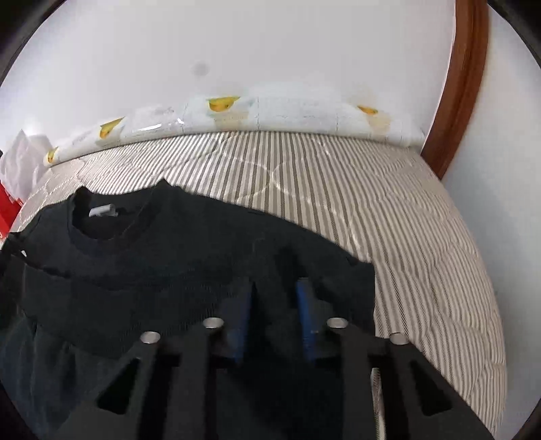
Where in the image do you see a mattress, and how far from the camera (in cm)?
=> <406, 237>, 18.7 cm
